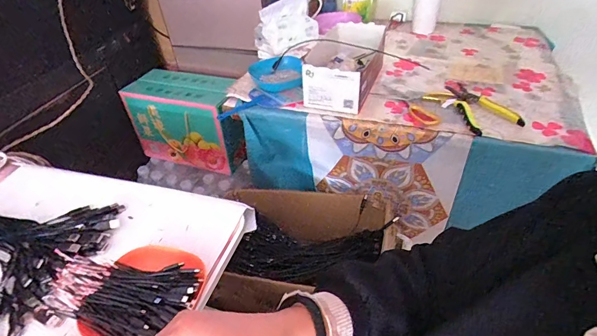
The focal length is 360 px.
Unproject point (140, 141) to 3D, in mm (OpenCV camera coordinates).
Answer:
(-487, -82, 1113)

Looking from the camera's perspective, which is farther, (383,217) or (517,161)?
(383,217)

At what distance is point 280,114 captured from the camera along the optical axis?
2.505ft

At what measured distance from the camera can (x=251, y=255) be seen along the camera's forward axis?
30.47 inches

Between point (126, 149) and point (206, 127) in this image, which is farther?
point (126, 149)

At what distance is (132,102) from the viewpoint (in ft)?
3.342

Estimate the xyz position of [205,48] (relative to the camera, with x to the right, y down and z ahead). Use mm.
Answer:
(-265, -340, 1027)

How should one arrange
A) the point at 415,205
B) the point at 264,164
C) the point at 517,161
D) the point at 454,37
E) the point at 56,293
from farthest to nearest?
the point at 454,37, the point at 264,164, the point at 415,205, the point at 517,161, the point at 56,293

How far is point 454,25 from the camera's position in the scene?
1.064 m

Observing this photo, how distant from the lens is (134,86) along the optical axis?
1015mm

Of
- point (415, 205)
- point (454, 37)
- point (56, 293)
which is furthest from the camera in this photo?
point (454, 37)

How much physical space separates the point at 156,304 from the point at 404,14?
1.015 m

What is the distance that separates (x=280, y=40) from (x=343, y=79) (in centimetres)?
28.1

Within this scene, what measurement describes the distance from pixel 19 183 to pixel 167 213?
327 mm

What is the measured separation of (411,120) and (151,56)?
2.594ft

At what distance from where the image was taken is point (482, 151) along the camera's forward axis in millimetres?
669

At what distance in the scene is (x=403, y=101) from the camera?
0.760 meters

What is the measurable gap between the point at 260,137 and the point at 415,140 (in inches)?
13.37

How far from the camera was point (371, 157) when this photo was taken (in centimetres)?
76.1

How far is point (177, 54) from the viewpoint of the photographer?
1.077 metres

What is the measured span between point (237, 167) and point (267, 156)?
215mm

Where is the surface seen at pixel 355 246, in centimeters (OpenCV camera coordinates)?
(12.9, 17.7, 80.9)
